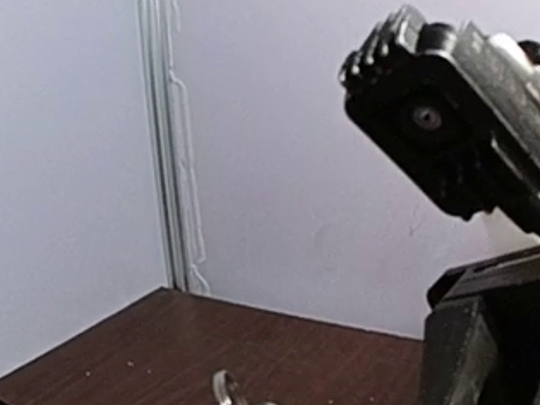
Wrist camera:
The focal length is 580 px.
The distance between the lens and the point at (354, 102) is 13.7 cm.
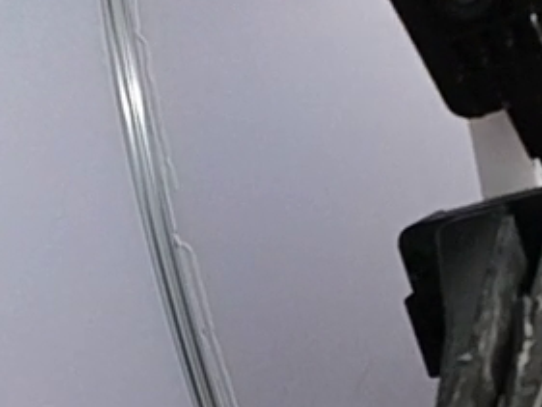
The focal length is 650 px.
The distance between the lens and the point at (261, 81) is 88.6 cm.
